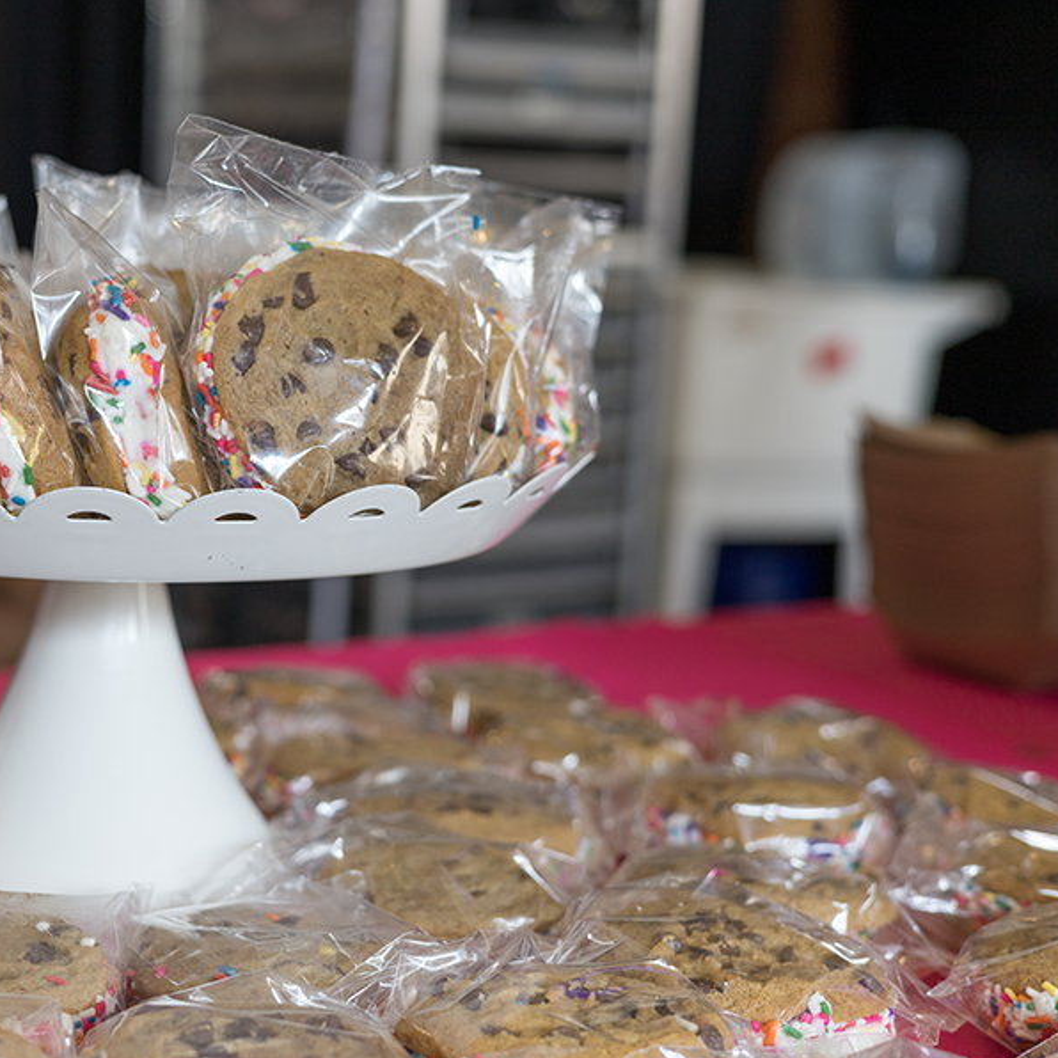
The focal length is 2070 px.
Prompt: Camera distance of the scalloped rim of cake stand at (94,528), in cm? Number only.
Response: 55.7

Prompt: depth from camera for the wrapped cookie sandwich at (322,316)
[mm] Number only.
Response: 568

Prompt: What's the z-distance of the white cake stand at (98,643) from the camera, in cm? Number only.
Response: 63.8

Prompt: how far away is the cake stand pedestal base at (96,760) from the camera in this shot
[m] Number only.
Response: 0.629

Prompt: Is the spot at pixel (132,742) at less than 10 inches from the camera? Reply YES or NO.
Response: NO

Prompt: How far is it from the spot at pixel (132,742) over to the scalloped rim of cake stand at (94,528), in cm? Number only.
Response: 10.1

